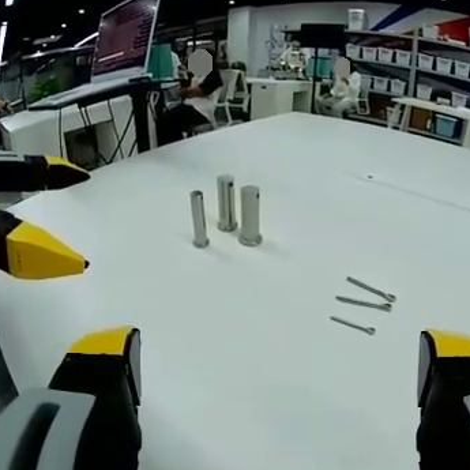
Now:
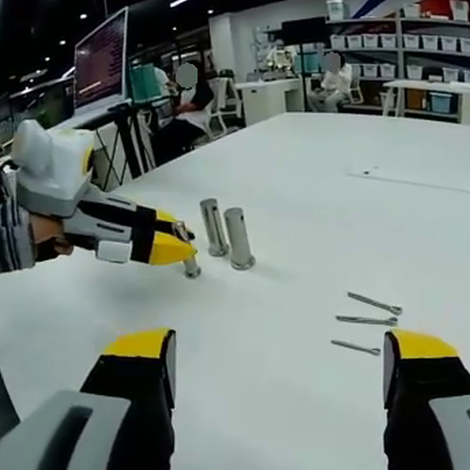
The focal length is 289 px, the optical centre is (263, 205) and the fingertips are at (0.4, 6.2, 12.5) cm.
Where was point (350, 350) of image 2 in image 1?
[347, 327]
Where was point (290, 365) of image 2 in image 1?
[291, 334]
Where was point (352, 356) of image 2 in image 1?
[348, 332]
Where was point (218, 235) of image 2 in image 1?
[229, 210]
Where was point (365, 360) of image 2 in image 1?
[361, 337]
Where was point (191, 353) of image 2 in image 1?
[194, 315]
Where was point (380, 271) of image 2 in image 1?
[378, 263]
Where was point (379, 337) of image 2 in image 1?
[374, 319]
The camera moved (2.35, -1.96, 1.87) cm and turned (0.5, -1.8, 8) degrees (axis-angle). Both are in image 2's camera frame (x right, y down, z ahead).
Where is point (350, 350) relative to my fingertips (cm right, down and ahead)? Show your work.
Same point in image 1: (347, 327)
Lens distortion: too large to triangulate
Estimated depth ≈ 19.6 cm
Right of the camera ≈ 6.7 cm
Down from the camera ≈ 11.2 cm
Offset = (right, down, depth) - fingertips = (6.7, 11.2, 19.6) - (0.4, 6.2, 12.5) = (6.3, 5.0, 7.1) cm
Between the fingers? no
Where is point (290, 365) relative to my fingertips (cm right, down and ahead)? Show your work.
Same point in image 1: (291, 334)
Lens distortion: too large to triangulate
Estimated depth ≈ 19.2 cm
Right of the camera ≈ 2.0 cm
Down from the camera ≈ 12.0 cm
Offset = (right, down, depth) - fingertips = (2.0, 12.0, 19.2) - (0.4, 6.2, 12.5) = (1.6, 5.8, 6.7) cm
Between the fingers? no
